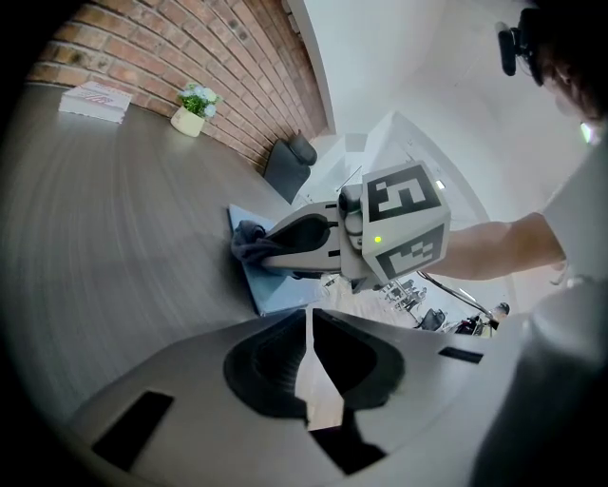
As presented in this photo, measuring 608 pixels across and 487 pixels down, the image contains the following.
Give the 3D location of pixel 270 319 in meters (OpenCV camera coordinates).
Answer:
(-0.022, 0.048, 0.080)

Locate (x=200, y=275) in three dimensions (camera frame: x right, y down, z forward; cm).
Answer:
(-11.1, 3.6, 13.1)

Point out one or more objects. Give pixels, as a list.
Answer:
- brick wall (190,48)
- small potted plant (194,97)

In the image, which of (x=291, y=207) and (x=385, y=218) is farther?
(x=291, y=207)

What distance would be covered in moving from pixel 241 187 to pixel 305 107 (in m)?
0.917

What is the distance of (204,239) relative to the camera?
0.168m

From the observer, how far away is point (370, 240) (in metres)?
0.094

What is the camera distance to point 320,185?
1595mm

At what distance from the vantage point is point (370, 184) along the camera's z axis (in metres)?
0.123

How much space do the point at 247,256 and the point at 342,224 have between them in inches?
4.33

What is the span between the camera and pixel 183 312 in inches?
3.67

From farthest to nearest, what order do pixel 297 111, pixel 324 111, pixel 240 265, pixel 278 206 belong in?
pixel 324 111, pixel 297 111, pixel 278 206, pixel 240 265

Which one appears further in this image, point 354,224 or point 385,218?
point 354,224

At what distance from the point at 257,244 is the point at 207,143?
0.609 m

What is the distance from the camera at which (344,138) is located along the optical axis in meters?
1.223

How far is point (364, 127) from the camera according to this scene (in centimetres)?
107.7

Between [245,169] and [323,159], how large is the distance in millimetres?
967

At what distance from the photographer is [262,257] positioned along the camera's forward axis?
0.169m
